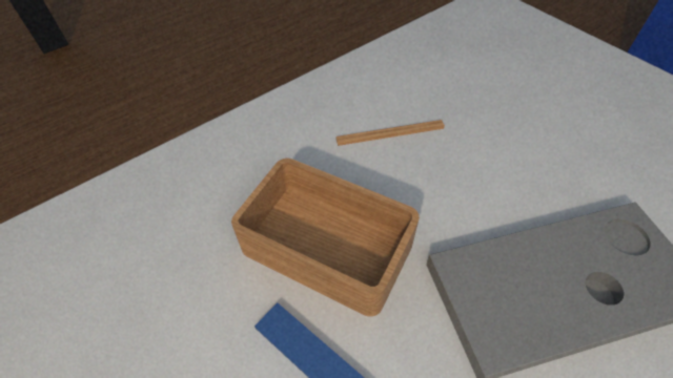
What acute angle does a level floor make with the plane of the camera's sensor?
38 degrees
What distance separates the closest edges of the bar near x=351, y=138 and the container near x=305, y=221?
6 cm
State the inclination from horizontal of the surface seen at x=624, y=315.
0 degrees
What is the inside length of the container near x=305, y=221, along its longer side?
11 cm
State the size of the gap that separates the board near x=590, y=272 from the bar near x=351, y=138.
14 cm
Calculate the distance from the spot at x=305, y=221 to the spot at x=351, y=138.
10 cm
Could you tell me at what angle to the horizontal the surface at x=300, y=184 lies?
90 degrees
